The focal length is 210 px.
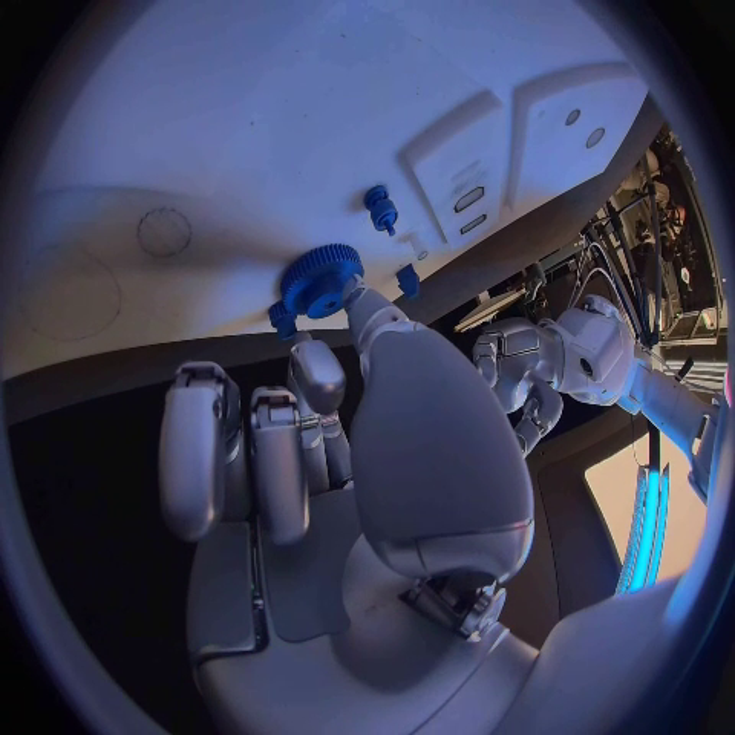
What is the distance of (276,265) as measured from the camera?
0.370 feet

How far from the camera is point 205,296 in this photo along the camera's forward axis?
0.328ft

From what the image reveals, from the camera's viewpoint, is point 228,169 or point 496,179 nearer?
point 228,169

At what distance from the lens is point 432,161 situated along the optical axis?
7.5cm

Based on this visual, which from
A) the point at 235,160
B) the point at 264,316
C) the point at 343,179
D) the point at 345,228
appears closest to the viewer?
the point at 235,160

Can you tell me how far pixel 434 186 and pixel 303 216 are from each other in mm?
70

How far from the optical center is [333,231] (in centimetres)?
11.0

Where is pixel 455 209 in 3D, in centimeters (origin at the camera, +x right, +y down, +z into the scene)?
(6.3, -8.5, 11.4)

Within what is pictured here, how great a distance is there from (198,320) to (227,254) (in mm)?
57

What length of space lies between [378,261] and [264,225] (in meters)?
0.10

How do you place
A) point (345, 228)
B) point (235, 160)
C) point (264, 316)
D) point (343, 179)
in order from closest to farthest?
1. point (235, 160)
2. point (343, 179)
3. point (345, 228)
4. point (264, 316)

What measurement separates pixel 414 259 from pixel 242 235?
0.15 metres

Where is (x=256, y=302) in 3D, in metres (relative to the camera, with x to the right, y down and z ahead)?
(-0.077, -0.038, 0.136)

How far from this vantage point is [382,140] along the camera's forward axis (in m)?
0.07

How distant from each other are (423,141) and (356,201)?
0.04 metres

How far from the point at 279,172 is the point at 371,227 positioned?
0.07 metres

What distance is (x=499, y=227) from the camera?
0.17 m

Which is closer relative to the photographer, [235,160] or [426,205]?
[235,160]

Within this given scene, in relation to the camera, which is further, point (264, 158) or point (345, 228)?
point (345, 228)

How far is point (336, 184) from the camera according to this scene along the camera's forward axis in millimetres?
80

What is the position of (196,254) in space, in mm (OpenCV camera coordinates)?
(-77, -42, 73)

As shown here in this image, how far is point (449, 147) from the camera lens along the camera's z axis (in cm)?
6.9

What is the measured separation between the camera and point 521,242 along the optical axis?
24.6cm
